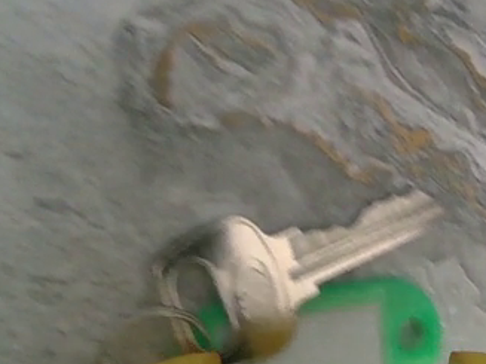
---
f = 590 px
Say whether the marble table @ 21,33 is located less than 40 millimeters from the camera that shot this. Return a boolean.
False
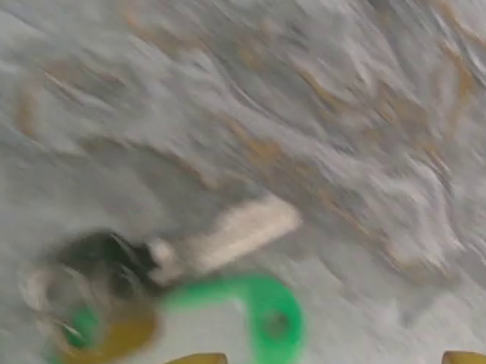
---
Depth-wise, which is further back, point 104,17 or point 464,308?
Point 464,308.
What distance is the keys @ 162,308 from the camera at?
Approx. 118 millimeters.
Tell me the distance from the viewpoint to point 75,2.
Approx. 112 millimeters.
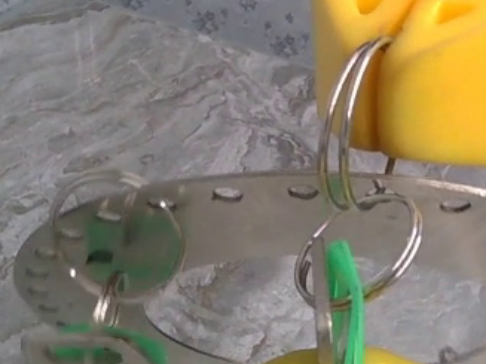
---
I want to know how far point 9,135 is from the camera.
Approx. 549 millimeters.
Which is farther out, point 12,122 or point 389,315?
Point 12,122.
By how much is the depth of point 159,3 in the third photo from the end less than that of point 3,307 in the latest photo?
321 millimeters.
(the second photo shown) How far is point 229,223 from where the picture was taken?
Approx. 121 millimeters.
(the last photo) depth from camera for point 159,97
Approx. 612 millimeters.
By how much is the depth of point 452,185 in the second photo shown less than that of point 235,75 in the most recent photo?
522 millimeters.
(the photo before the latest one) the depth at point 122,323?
Approx. 116 millimeters.
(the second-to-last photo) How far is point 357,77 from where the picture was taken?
Approx. 125 millimeters.
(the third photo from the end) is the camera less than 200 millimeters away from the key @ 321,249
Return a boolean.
True
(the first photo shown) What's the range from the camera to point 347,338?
Approx. 103 millimeters.
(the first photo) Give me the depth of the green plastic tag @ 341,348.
Approx. 103 millimeters.
